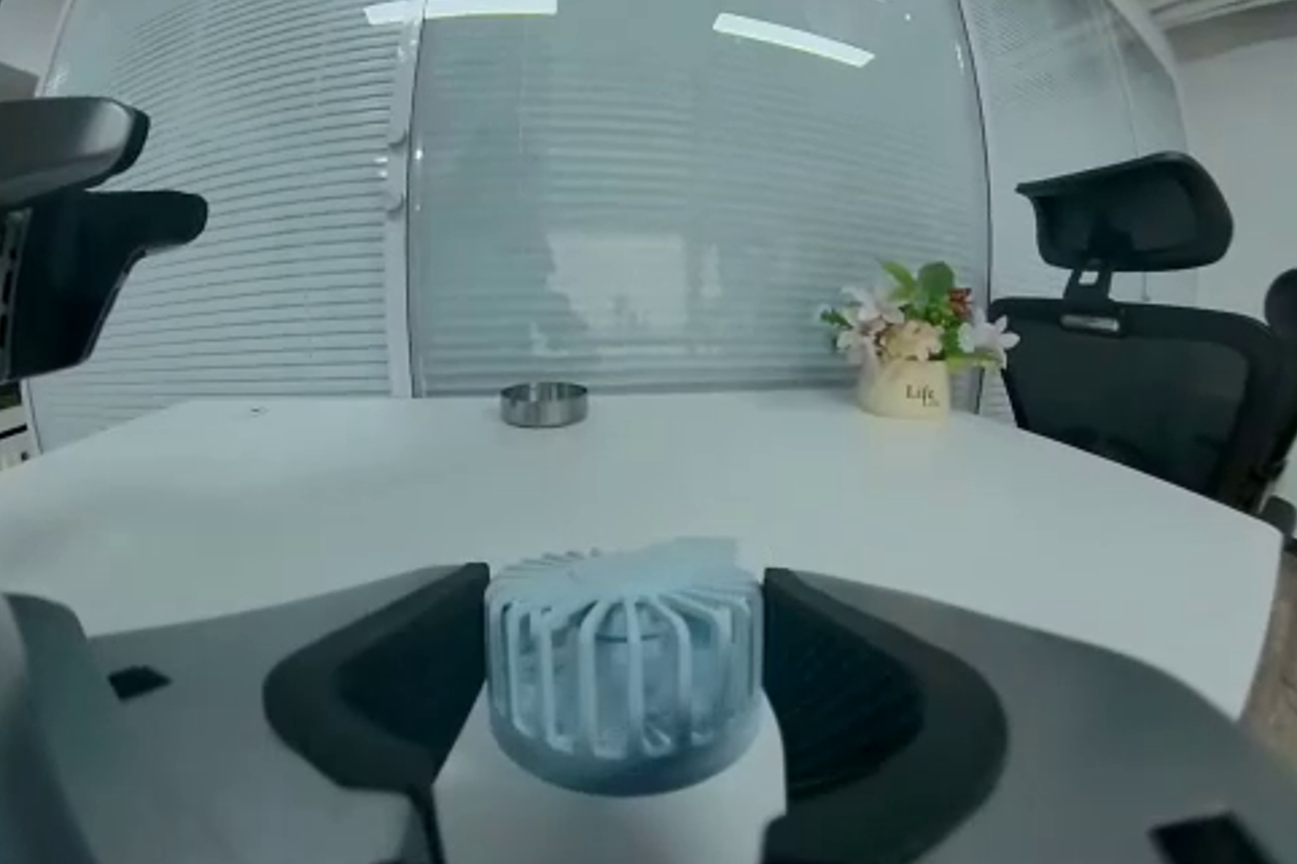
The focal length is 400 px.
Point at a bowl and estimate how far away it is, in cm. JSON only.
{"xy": [544, 405], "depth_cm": 41.2}
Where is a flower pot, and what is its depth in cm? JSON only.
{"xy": [916, 353], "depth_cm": 42.8}
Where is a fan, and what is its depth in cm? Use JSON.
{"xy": [622, 668], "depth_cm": 6.6}
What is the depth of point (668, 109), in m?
0.537
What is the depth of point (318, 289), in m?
0.504
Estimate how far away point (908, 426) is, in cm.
43.0
